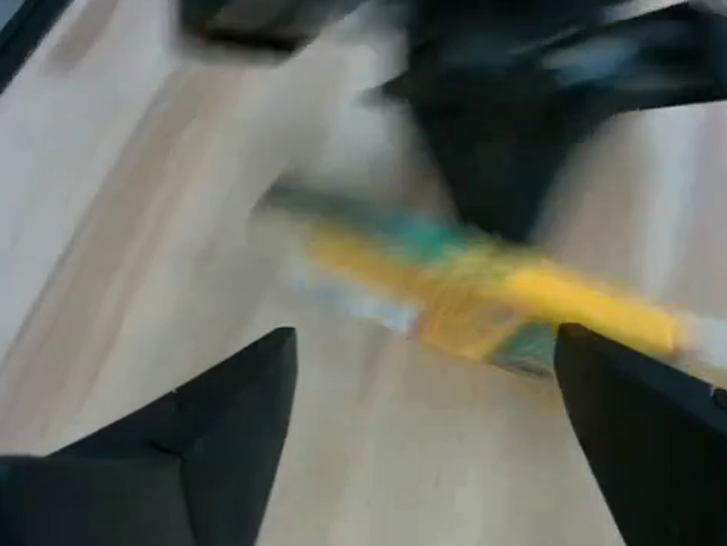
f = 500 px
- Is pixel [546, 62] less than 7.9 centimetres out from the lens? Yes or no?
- No
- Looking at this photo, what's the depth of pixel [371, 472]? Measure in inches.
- 6.0 inches
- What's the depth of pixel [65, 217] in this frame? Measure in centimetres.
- 19.0 centimetres
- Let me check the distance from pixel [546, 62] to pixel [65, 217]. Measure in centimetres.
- 17.2 centimetres
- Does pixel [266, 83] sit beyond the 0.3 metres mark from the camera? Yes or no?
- No
